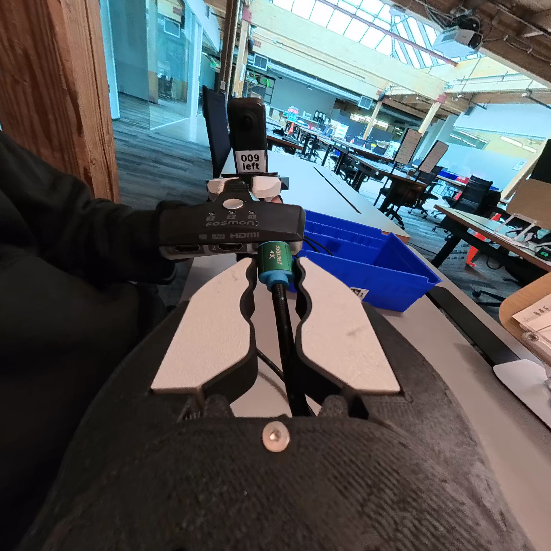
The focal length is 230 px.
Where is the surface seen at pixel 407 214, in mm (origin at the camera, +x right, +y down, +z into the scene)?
(2832, -1313, 4953)

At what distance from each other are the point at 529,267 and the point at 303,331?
83.35 inches

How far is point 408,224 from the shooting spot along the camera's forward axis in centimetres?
425.5

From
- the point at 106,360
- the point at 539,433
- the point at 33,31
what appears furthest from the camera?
the point at 33,31

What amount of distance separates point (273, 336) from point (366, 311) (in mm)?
281

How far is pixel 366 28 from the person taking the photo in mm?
4969

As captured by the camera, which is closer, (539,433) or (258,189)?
(258,189)

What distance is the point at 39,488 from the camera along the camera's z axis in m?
0.173

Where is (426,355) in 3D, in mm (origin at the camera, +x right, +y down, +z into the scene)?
(271, 144, 416)

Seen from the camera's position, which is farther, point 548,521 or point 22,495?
point 548,521

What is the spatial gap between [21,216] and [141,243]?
0.134m

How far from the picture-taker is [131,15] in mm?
3728

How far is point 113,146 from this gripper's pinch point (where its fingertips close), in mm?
856

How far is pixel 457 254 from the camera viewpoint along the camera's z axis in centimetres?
250.6

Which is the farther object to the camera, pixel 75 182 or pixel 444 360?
pixel 444 360

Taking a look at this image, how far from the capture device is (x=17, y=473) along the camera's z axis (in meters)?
0.164

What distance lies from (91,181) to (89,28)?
336 millimetres

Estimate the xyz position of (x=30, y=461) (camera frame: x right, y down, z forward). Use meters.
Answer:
(-0.181, 0.137, 0.171)

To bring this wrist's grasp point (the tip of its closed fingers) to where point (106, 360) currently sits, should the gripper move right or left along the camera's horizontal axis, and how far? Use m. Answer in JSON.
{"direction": "left", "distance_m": 0.172}

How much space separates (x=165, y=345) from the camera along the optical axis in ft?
0.245

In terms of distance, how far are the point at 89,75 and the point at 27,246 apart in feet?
1.799

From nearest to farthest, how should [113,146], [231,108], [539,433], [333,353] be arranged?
[333,353], [231,108], [539,433], [113,146]

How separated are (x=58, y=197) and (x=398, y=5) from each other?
5.985m

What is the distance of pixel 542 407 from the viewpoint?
38.8cm

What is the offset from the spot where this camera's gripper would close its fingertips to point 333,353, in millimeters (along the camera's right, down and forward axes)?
(18, 33, -72)

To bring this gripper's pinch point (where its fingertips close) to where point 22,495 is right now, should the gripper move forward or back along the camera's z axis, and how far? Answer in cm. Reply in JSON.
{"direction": "forward", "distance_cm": 2.1}

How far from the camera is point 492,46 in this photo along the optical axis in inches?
162.25
